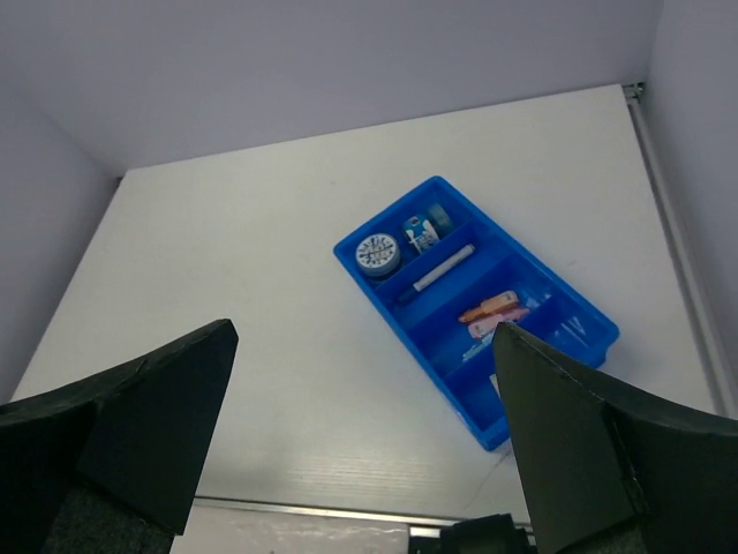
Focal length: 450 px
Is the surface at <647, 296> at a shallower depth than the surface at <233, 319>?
yep
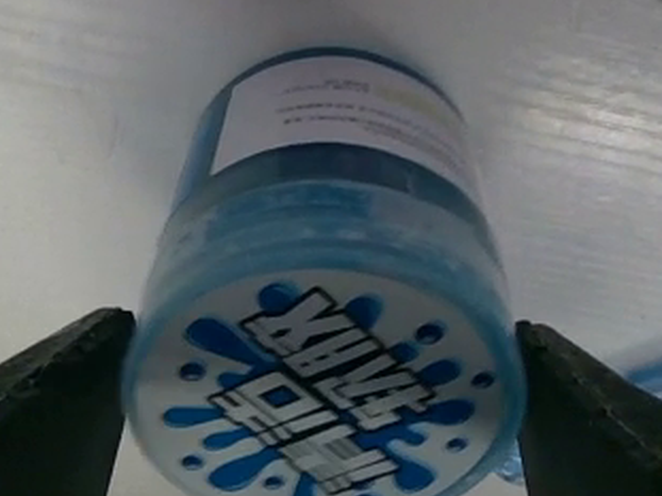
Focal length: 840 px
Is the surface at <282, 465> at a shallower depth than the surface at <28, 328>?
yep
